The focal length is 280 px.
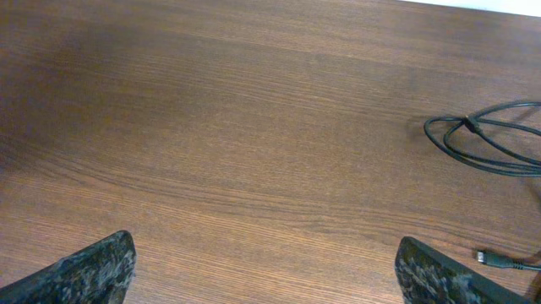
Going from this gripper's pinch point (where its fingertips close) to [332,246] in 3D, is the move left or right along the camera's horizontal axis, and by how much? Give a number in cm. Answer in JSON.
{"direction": "right", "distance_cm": 7.4}

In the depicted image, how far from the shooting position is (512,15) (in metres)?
0.466

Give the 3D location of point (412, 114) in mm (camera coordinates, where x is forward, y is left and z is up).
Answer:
(395, -205, 55)

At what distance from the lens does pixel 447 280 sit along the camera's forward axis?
0.231 ft

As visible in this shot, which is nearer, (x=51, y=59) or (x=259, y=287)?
(x=259, y=287)

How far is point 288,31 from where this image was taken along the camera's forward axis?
0.459 metres

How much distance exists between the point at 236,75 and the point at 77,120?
0.793ft

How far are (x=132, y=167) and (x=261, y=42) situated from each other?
0.908ft

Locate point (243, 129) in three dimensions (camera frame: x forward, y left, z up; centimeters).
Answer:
(38.8, 3.8, 3.2)

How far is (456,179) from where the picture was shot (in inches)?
14.02

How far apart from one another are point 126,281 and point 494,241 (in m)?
0.400

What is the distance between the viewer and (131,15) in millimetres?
479

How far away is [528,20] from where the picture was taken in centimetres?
46.1

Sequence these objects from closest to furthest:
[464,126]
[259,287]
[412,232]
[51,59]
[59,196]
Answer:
[259,287]
[412,232]
[59,196]
[464,126]
[51,59]

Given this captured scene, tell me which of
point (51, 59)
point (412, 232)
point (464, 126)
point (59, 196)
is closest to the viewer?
point (412, 232)

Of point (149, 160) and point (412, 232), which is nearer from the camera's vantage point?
point (412, 232)

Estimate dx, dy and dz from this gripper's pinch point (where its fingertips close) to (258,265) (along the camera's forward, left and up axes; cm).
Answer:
(22.4, 1.4, -9.8)

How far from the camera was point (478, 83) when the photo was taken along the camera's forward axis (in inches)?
16.29

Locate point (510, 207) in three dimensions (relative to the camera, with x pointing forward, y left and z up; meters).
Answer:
(0.341, -0.301, -0.069)

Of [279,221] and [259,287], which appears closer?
[259,287]

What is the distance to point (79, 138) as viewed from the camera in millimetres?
385

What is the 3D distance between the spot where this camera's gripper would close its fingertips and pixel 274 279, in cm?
24.5

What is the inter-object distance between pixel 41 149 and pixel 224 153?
25.7cm

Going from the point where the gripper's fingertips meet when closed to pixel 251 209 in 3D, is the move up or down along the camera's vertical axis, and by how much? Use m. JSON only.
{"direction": "down", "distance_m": 0.038}

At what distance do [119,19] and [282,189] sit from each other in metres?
0.414

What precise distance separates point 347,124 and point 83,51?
44.1 centimetres

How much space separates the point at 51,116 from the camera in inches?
15.76
